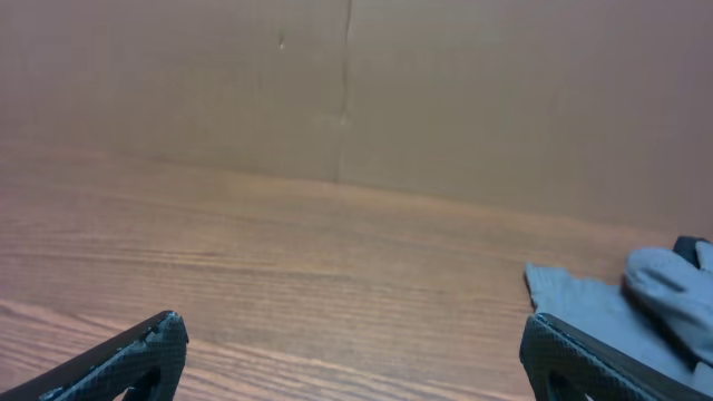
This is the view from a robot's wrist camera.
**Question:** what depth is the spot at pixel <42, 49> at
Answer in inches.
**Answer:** 24.0 in.

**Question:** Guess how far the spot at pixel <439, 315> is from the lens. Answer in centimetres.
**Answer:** 36.5 cm.

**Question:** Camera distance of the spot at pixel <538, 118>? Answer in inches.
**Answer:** 21.6 in.

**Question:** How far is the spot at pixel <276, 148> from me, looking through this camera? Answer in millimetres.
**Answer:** 633 mm.

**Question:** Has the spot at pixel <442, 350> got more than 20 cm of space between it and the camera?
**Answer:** Yes.

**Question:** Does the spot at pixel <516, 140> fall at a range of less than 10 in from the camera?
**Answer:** No.

